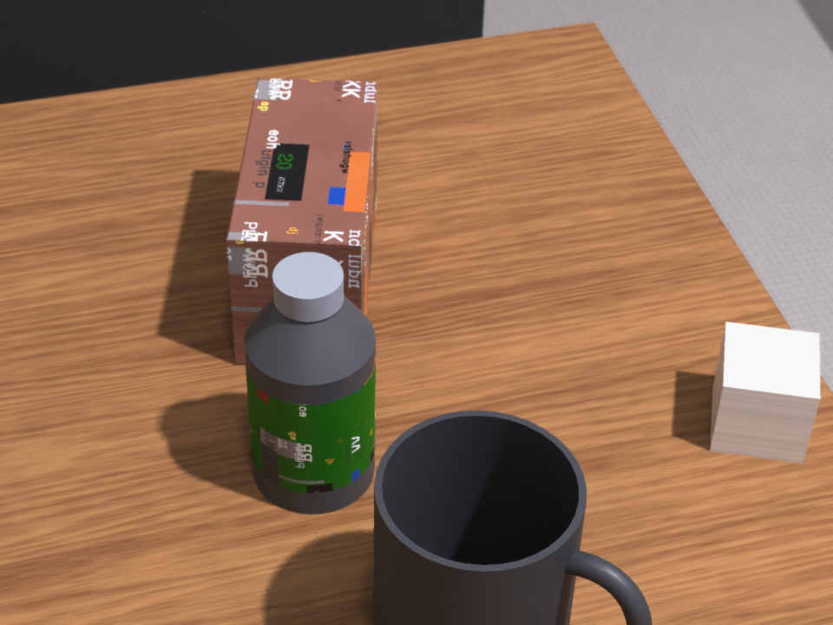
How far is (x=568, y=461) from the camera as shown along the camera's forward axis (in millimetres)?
657

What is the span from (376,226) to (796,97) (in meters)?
1.410

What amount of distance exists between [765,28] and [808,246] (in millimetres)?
469

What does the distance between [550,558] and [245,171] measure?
0.284m

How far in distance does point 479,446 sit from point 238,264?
170mm

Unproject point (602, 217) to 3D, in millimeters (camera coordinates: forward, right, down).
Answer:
(927, 104, -53)

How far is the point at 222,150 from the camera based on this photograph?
0.964 metres

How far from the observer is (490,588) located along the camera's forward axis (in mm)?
622

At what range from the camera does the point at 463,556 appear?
734 millimetres

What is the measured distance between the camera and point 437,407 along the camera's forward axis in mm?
816

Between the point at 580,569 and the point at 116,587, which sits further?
the point at 116,587

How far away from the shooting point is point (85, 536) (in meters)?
0.752

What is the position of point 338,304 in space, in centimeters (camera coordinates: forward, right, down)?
(70.4, -3.3, -0.3)

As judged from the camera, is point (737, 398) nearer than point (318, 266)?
No

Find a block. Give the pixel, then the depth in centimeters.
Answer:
(765, 392), 76.7 centimeters

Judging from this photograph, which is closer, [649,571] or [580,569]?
[580,569]

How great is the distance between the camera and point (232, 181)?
0.943 meters

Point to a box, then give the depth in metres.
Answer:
(303,189), 0.806 metres

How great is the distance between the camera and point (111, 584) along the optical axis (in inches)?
28.83
